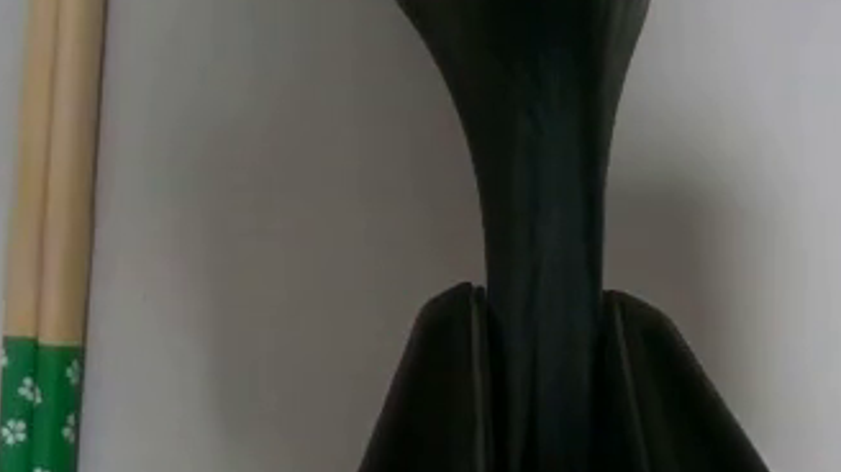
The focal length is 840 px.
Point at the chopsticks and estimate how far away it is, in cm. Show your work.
Position in the image: (49, 316)
Endpoints: (5, 306), (87, 311)
Apparent span = √((87 - 5)² + (311 - 306)²) = 82 px
True span ≈ 1.5 cm
Distance from the camera = focal length × true span / apparent span = 840 × 1.5 / 82 = 15.4 cm
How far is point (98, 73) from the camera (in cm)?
15.9
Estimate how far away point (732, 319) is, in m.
0.169
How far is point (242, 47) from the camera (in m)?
0.159
